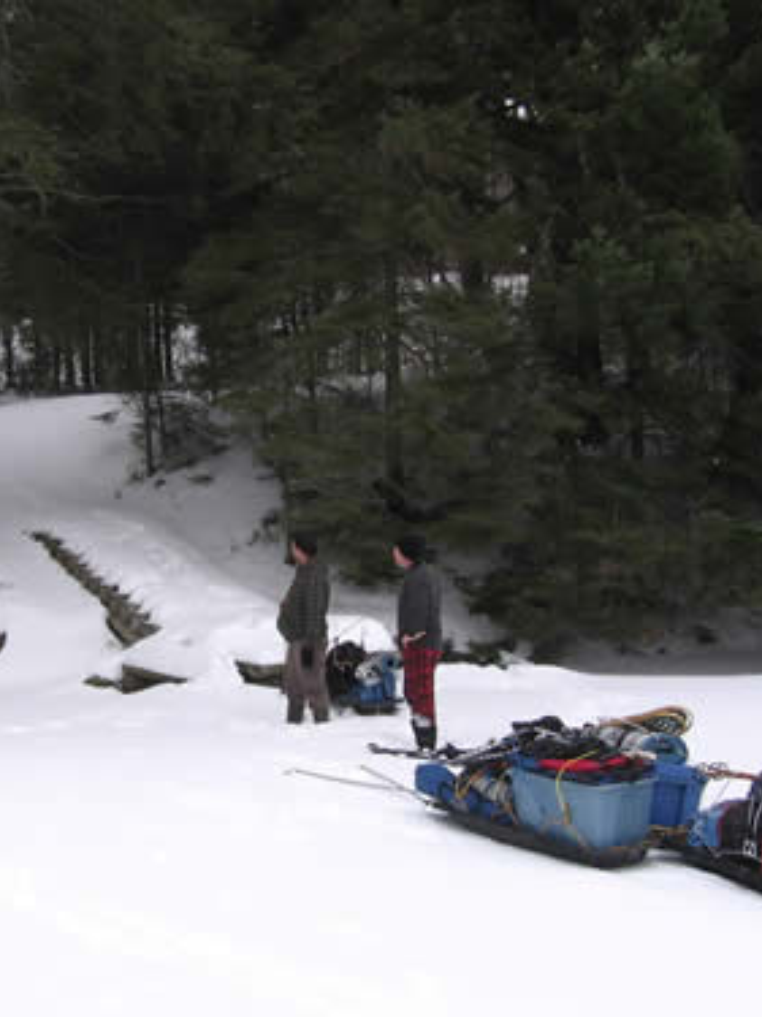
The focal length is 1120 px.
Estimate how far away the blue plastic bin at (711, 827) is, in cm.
544.9
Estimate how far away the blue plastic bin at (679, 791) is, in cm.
566.0
